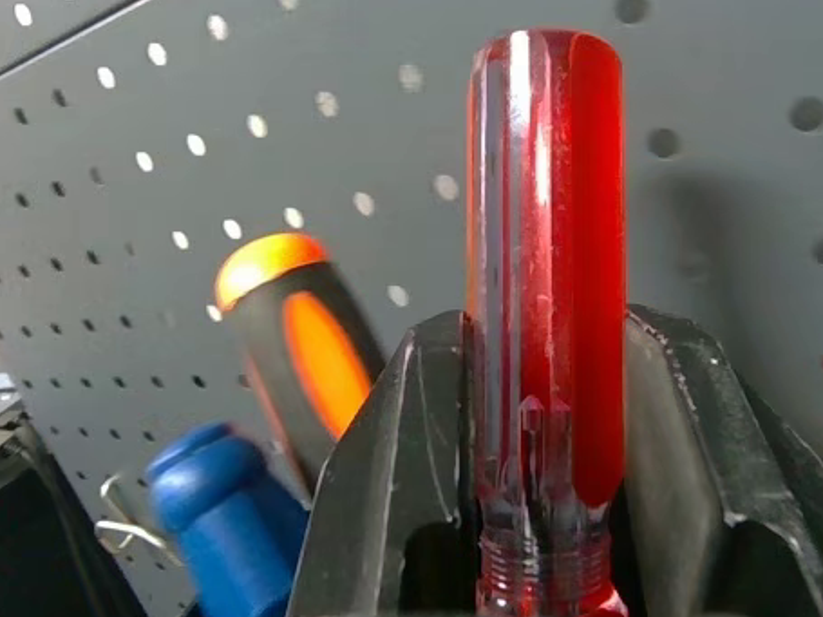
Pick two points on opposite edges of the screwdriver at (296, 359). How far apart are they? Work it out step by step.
Real size ≈ 2.3 cm
Edges: (252, 382), (367, 325)
Size in the image = √((367 - 252)² + (382 - 325)²) = 128 px
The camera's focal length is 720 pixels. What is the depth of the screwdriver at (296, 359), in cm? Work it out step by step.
Distance from the camera = focal length · real size / size in the image = 720 · 2.3 / 128 = 12.9 cm
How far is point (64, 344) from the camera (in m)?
0.296
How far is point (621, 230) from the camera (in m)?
0.083
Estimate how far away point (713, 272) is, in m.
0.138
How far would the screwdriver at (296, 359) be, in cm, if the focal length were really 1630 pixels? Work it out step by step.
Distance from the camera = focal length · real size / size in the image = 1630 · 2.3 / 128 = 29.3 cm
